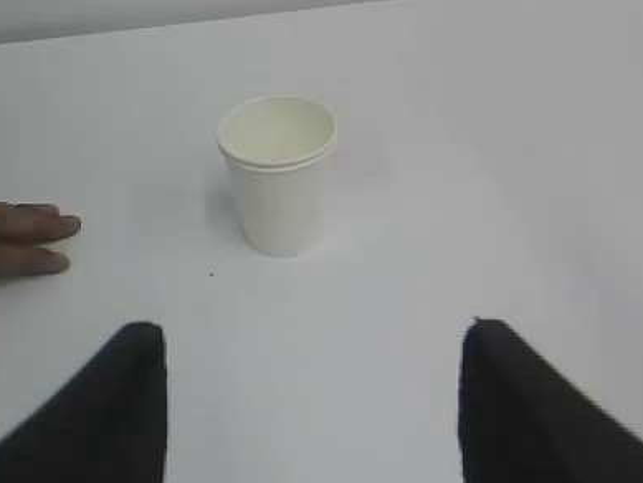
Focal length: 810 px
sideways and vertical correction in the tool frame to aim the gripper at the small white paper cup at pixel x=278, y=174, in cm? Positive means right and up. (-1.6, -10.3)
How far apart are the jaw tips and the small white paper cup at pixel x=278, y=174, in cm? 36.3
